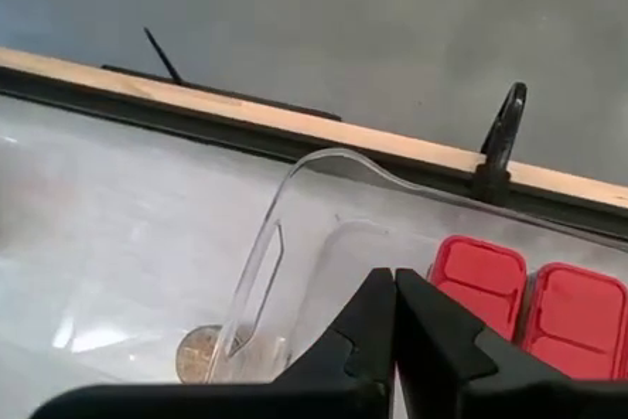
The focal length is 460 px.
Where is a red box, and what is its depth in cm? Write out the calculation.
Position in the image: (478, 272)
Opposite edges: (431, 268), (521, 298)
Size in pixels = √((521 − 431)² + (298 − 268)²) = 95 px
Real size ≈ 4.9 cm
Distance = focal length × real size ÷ size in pixels = 460 × 4.9 ÷ 95 = 23.7 cm
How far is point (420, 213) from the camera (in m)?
0.347
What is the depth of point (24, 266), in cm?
35.8
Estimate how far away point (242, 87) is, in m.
1.381
